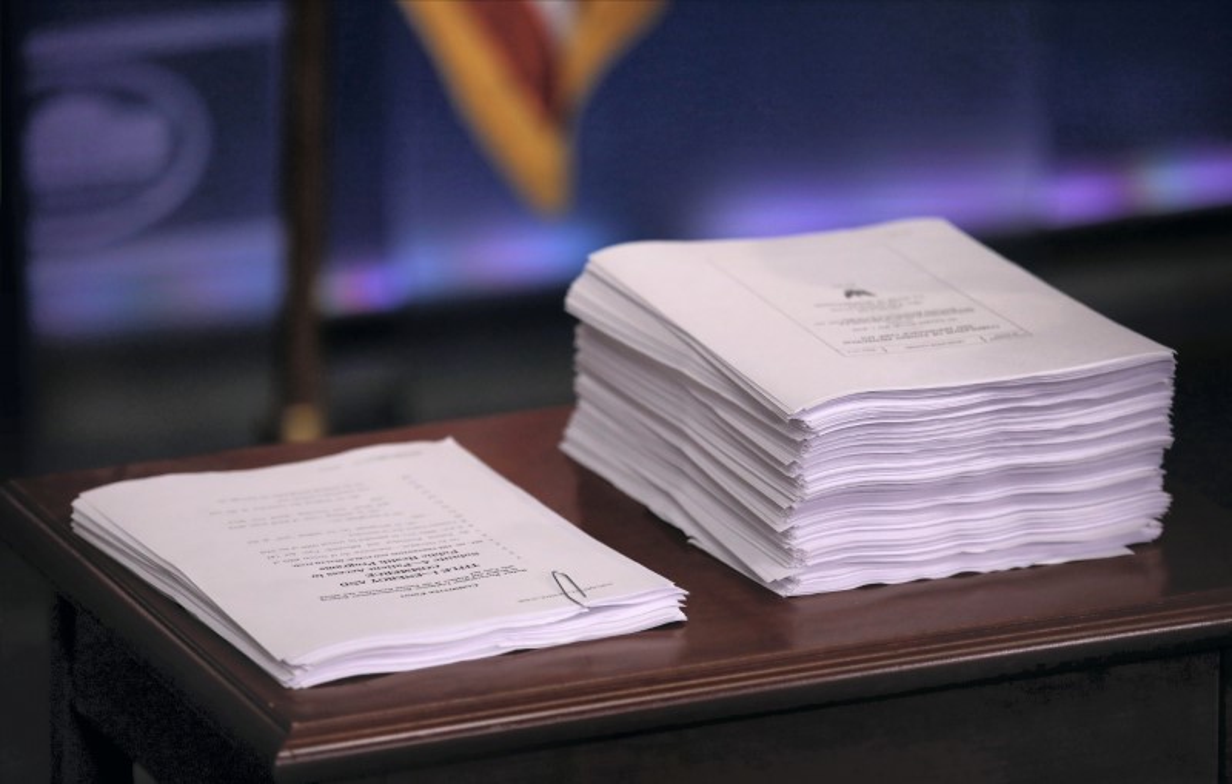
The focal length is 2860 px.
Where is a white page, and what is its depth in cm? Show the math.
Location: (370, 552)
Opposite edges: (74, 515), (679, 593)
Size in the image = sqrt((679 - 74)**2 + (593 - 515)**2) = 610 px
Physical size ~ 30.6 cm
Depth = focal length * physical size / size in the image = 2860 * 30.6 / 610 = 143.5 cm
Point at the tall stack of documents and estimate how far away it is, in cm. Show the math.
Location: (867, 404)
Opposite edges: (576, 362), (1163, 450)
Size in the image = sqrt((1163 - 576)**2 + (450 - 362)**2) = 594 px
Physical size ~ 30.7 cm
Depth = focal length * physical size / size in the image = 2860 * 30.7 / 594 = 147.8 cm
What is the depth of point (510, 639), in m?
1.342
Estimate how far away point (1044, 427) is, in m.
1.467
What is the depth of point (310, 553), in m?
1.427
